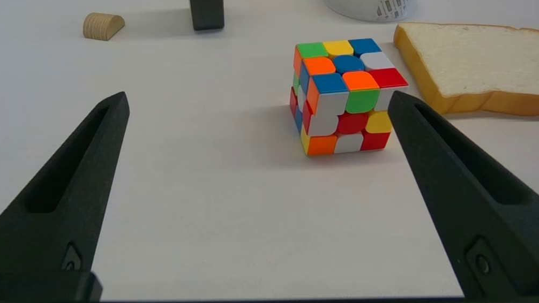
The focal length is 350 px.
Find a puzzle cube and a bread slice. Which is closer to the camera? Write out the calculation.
Puzzle cube: at (347, 76), depth ≈ 20.8 cm
Bread slice: at (497, 68), depth ≈ 26.7 cm
Comparison: 20.8 < 26.7
Closer to the camera: puzzle cube
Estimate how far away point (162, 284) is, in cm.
17.6
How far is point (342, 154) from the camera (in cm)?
23.4
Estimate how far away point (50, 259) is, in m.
0.07
